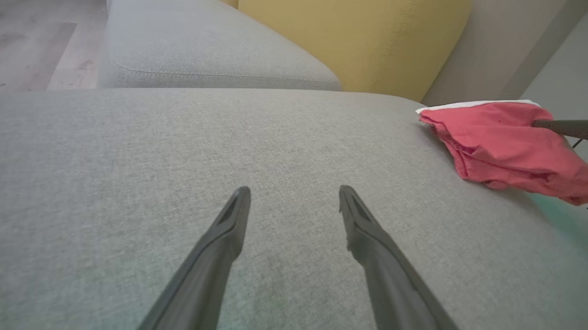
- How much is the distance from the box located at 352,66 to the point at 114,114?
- Box not visible
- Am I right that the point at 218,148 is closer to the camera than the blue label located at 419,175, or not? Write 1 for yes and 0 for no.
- Not visible
